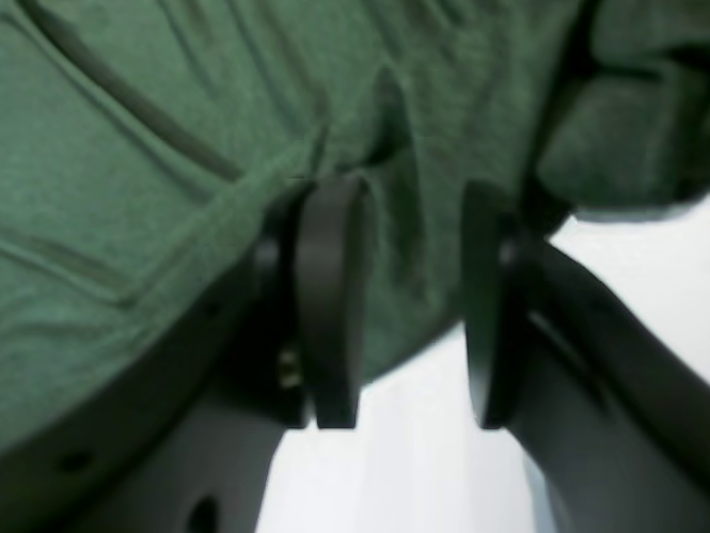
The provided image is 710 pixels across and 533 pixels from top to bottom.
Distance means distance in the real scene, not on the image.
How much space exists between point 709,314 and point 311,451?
0.488ft

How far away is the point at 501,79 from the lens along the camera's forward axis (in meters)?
0.185

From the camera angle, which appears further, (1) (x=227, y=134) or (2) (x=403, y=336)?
(1) (x=227, y=134)

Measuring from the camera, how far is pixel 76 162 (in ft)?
1.215

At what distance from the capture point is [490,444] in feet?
0.604

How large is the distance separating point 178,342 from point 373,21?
19.4 cm

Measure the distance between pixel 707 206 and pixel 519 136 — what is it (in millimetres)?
60

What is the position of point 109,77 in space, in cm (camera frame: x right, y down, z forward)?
(-14.2, -11.2, 36.6)

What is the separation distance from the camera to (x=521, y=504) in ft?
0.571

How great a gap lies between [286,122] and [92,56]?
7.47 inches

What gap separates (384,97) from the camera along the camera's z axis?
0.715 ft

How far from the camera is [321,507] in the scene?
0.222m

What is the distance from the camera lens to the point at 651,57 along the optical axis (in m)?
0.154

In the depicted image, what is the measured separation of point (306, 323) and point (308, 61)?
19.6cm

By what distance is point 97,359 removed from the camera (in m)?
0.326

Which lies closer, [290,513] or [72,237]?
[290,513]

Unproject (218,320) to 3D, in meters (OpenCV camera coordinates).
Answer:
(-0.018, 0.007, 0.083)

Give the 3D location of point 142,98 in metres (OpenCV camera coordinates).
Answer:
(-0.115, -0.093, 0.341)

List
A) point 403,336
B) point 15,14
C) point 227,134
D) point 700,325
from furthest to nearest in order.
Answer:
point 15,14
point 227,134
point 403,336
point 700,325

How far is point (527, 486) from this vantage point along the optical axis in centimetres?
17.4

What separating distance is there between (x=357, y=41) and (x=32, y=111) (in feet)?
0.906

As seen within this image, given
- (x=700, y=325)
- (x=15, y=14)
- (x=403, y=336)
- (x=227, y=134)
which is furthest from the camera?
(x=15, y=14)

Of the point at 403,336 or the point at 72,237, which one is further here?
the point at 72,237
